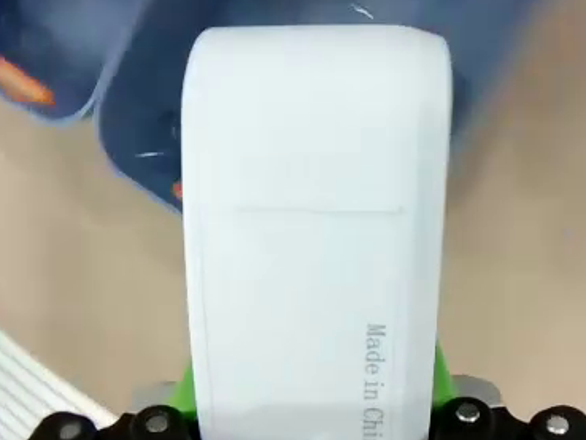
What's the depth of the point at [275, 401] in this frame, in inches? 3.9
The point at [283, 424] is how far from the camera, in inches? 3.9
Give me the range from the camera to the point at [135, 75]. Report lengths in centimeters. 34.7
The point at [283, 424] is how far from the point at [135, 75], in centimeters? 29.4
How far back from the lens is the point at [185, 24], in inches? 14.2
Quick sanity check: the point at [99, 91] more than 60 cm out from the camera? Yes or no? no
